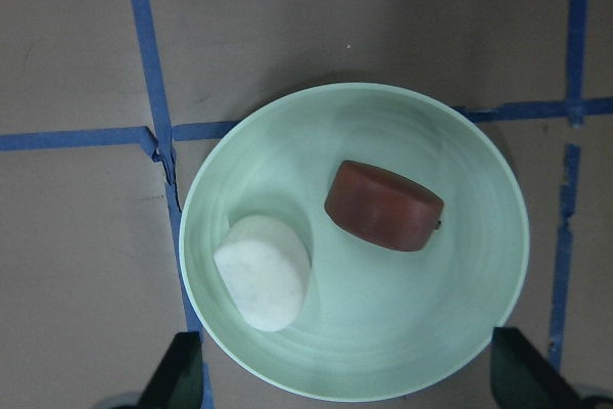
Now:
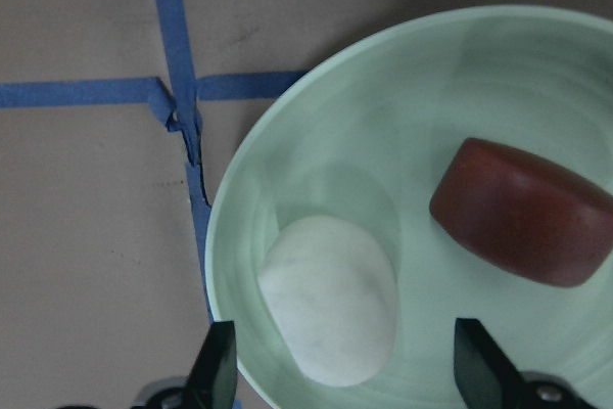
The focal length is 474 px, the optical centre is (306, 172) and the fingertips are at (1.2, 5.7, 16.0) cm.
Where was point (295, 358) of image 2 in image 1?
[240, 311]
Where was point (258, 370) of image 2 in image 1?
[216, 324]
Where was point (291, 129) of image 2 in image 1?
[233, 157]
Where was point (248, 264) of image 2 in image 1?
[209, 252]
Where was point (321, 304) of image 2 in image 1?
[254, 269]
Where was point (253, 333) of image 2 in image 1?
[212, 299]
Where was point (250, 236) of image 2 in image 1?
[210, 232]
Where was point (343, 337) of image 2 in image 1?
[270, 292]
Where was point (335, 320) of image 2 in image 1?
[264, 280]
